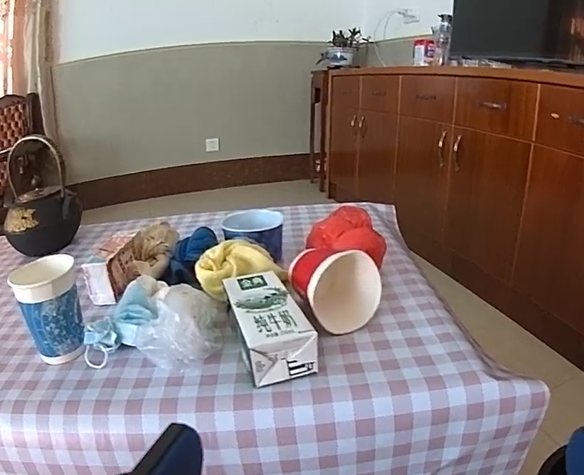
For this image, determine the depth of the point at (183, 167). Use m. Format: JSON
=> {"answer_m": 2.84}
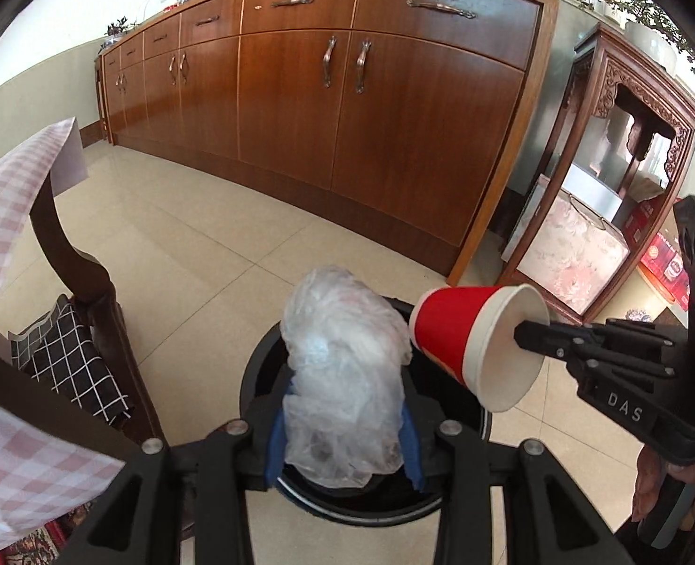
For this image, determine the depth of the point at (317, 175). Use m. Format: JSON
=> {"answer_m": 0.77}
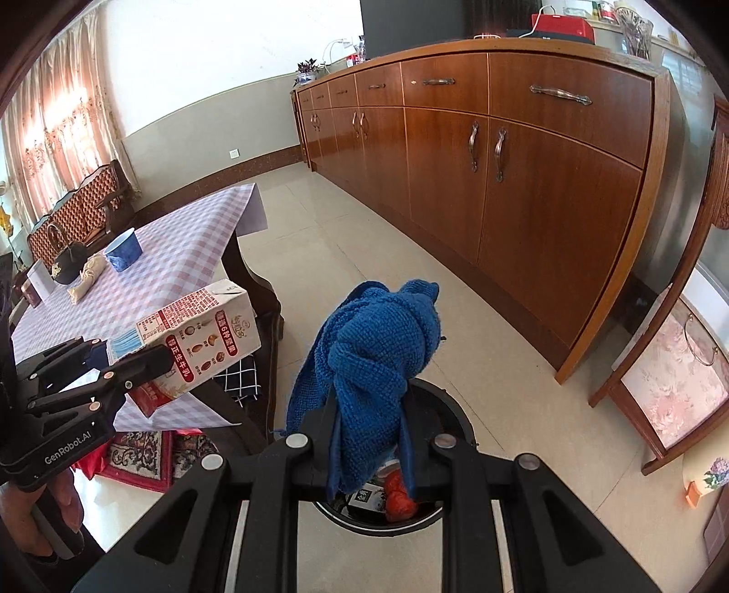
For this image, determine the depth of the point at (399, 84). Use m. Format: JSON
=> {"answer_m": 0.70}
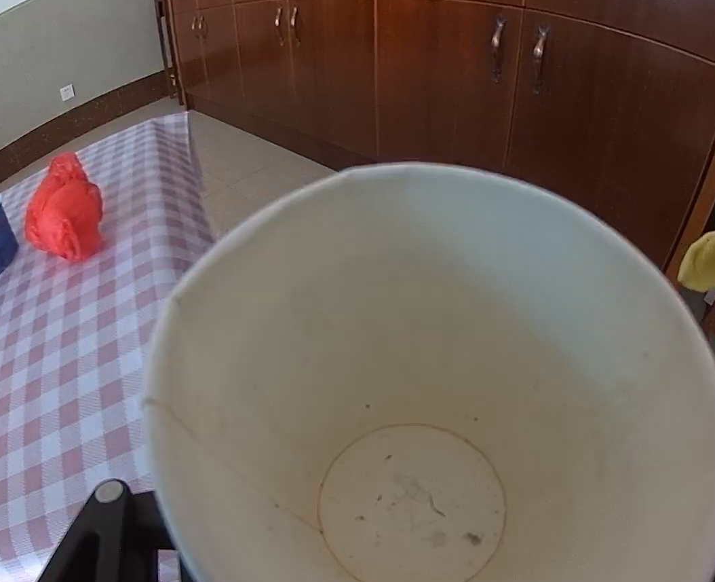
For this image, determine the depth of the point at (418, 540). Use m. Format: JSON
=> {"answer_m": 0.10}
